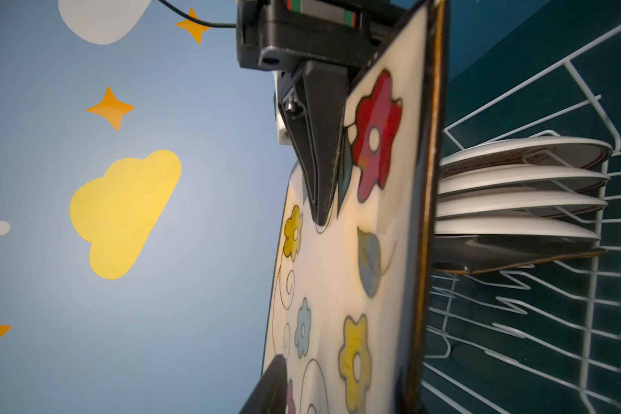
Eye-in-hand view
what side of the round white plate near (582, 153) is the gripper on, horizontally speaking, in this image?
left

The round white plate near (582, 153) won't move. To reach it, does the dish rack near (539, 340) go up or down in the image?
up

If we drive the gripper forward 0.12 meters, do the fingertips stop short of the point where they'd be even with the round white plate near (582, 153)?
yes

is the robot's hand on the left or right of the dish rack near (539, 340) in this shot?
left

